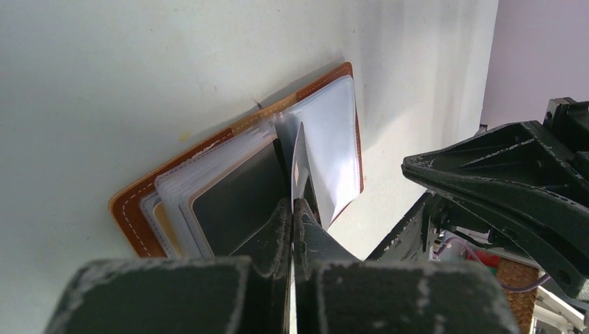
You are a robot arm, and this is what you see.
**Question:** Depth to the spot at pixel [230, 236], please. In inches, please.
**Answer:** The z-distance from the camera to the spot at pixel [230, 236] is 4.7 inches.

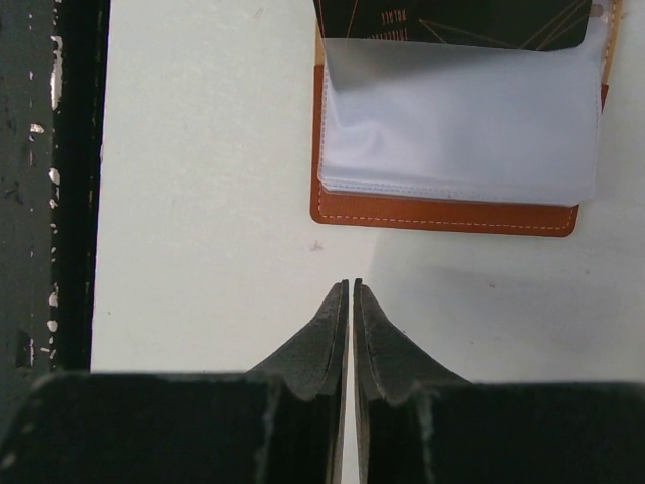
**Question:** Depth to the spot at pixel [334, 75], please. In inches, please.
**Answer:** The z-distance from the camera to the spot at pixel [334, 75] is 5.7 inches.

